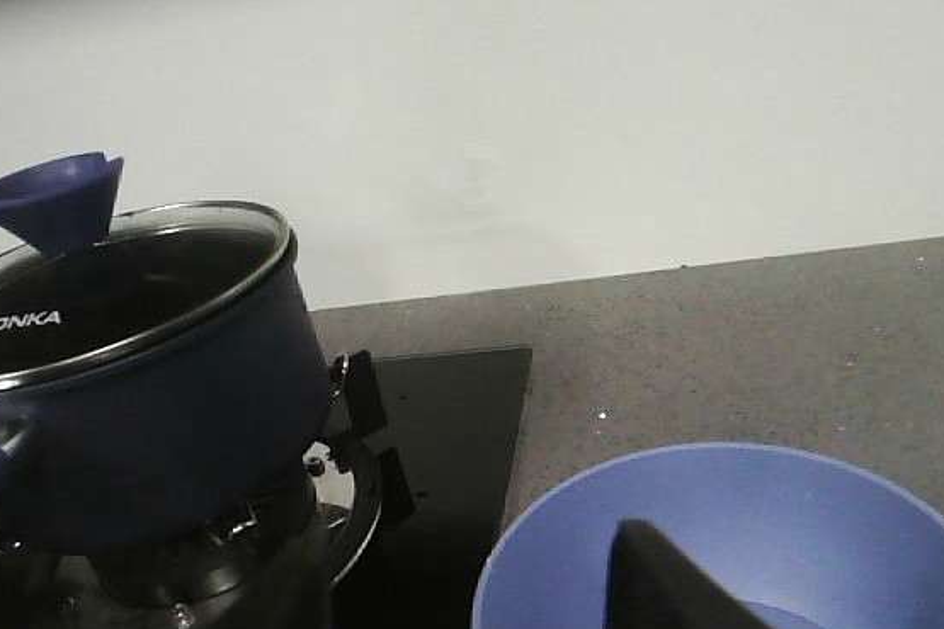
[INFO] TCP aim correction toward the lid knob @ x=58, y=201: left: 16 cm and up: 1 cm
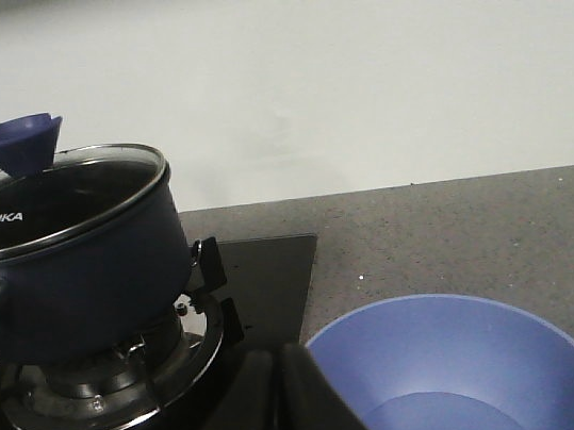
[INFO] TCP aim correction toward the lid knob @ x=19, y=146: left: 17 cm and up: 1 cm
